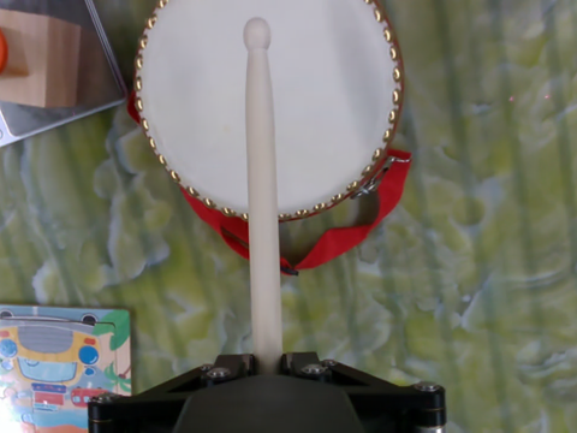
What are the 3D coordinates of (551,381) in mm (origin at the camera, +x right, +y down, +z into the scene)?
(240, 151, 505)

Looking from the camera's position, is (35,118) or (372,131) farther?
(35,118)

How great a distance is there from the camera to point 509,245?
475mm

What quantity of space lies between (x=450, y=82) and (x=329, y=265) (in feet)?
0.59

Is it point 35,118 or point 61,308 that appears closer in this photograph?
point 35,118

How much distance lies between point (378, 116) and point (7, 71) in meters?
0.24

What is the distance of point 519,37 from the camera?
43.5 centimetres

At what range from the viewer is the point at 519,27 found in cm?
43.3

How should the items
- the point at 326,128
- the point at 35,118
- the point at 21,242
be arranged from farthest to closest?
the point at 21,242, the point at 35,118, the point at 326,128

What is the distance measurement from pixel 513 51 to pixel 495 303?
0.21m

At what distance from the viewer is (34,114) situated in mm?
440

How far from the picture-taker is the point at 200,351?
500 millimetres

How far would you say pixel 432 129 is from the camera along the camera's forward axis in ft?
1.48

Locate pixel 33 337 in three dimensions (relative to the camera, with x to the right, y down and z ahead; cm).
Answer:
(-23.6, 11.2, 49.4)

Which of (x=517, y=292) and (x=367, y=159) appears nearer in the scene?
(x=367, y=159)

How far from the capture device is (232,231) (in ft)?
1.48

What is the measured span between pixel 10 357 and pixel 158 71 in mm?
330

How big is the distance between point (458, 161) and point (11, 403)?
1.534 feet

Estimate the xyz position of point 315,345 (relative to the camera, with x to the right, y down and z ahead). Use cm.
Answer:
(2.5, 11.9, 49.8)

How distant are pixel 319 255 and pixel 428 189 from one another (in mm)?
108

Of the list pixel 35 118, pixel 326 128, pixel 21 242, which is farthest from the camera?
pixel 21 242

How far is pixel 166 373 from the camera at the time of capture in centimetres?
50.6

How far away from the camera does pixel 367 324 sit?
493mm
